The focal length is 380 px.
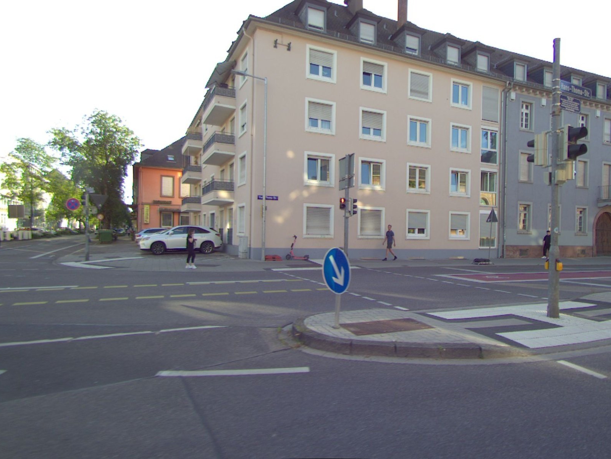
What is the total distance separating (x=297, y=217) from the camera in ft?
64.1

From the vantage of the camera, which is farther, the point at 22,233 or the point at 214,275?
the point at 22,233

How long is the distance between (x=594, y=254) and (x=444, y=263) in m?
17.3

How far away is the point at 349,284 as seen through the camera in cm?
479

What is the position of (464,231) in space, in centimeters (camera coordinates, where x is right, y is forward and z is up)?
(1025, 2356, -15)

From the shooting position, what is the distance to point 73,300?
777cm

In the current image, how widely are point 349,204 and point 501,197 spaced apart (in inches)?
504

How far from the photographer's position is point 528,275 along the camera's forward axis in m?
13.0

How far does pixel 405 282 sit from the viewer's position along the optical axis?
10.9 metres

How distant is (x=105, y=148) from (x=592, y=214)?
43.8 meters

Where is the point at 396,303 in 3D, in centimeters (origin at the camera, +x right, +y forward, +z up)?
(182, 740, -141)

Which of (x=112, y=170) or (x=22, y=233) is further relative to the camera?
(x=22, y=233)

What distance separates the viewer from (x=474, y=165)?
23.8 meters

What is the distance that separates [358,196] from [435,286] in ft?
36.8

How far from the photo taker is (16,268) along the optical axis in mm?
14253

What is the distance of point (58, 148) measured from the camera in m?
40.6

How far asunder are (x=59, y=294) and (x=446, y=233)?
20.2m

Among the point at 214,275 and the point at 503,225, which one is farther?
the point at 503,225

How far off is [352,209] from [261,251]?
5.63 meters

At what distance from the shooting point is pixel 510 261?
809 inches

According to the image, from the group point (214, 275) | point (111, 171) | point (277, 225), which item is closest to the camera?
point (214, 275)

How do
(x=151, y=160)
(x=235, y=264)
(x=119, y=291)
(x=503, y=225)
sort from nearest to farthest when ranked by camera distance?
(x=119, y=291) → (x=235, y=264) → (x=503, y=225) → (x=151, y=160)

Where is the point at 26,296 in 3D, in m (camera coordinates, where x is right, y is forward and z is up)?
(-5.86, 8.29, -1.35)
